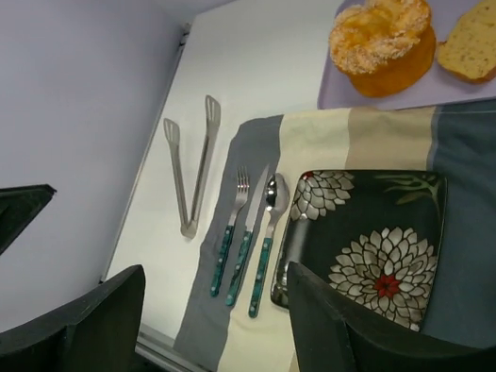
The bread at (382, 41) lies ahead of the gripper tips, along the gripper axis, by 14 in.
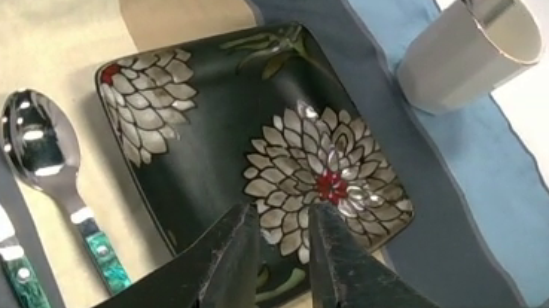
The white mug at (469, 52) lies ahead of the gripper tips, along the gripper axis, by 11 in.
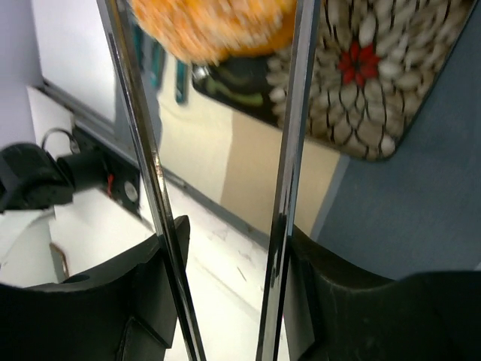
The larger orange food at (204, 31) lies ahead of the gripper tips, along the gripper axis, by 4 in.
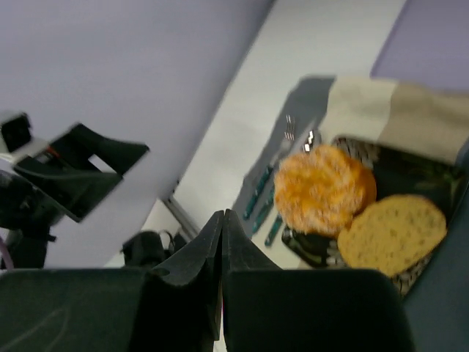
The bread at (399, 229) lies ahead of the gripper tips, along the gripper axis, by 3 in.
